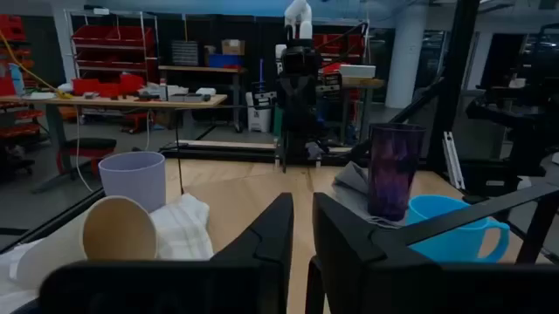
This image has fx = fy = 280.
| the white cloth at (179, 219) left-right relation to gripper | left |
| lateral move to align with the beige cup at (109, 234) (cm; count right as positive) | -18.7 |
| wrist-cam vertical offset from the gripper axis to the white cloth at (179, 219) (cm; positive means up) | -13.3 |
